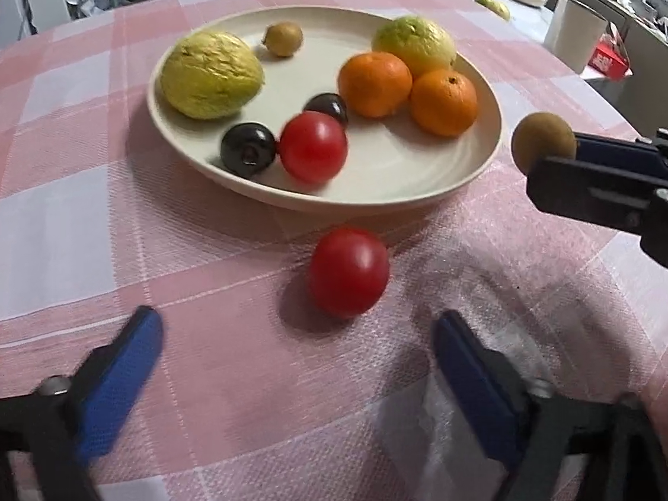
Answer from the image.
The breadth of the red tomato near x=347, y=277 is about 0.032m.
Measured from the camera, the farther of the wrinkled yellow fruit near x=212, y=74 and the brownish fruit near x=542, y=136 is the wrinkled yellow fruit.
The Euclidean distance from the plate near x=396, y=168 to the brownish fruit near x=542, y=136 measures 0.098m.
